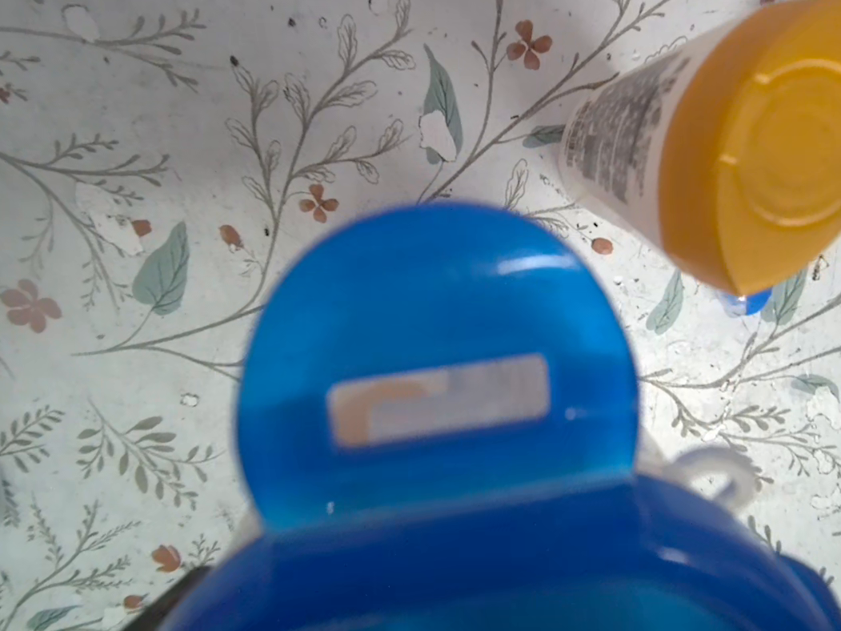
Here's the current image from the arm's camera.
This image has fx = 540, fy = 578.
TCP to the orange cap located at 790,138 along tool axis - 1.9 centimetres.
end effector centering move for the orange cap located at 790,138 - Right by 4.4 centimetres / up by 7.1 centimetres.
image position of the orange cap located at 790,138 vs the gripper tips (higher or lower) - Higher.
